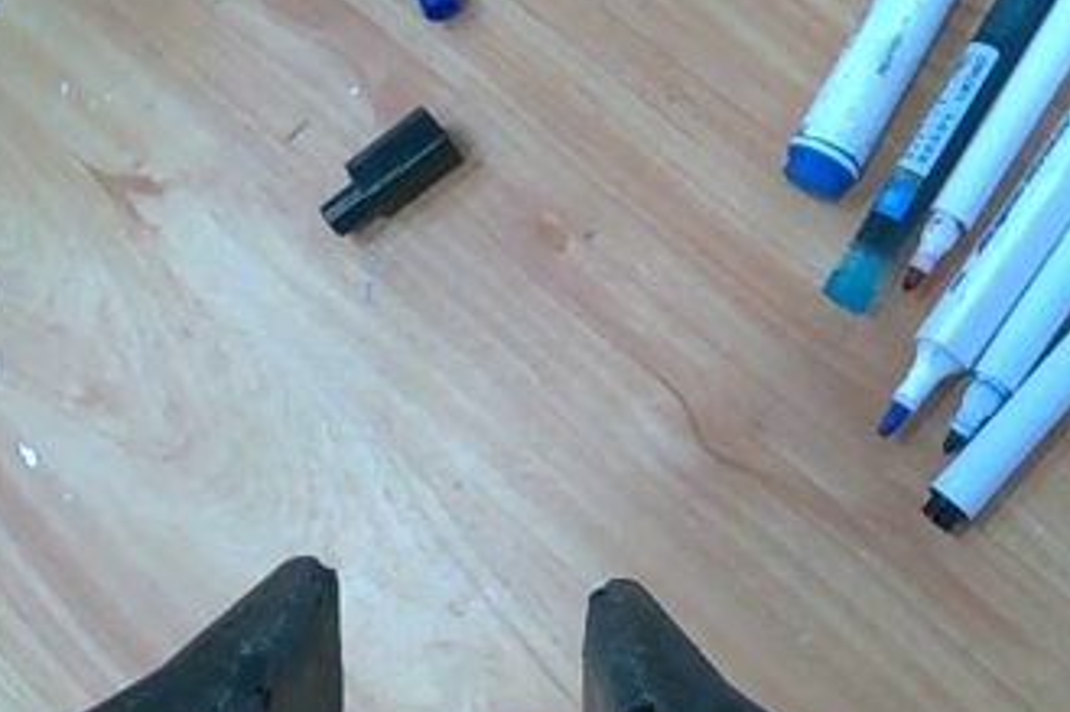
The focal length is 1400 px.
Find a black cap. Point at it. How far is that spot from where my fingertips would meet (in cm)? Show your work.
Where the fingertips would meet: pixel (457, 603), depth ~ 14.9 cm
Black cap: pixel (408, 157), depth ~ 31.4 cm
Forward = object depth - fingertip depth = 31.4 - 14.9 = 16.5 cm
Right of the fingertips ~ -1.8 cm
Down from the fingertips ~ -8.0 cm
Total distance = sqrt(forward**2 + right**2 + down**2) = sqrt(16.5**2 + (-1.8)**2 + (-8.0)**2) = 18.4 cm
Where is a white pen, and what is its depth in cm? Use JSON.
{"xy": [970, 476], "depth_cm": 26.8}
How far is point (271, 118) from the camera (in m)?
0.340
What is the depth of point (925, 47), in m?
0.286
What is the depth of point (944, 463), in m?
0.279
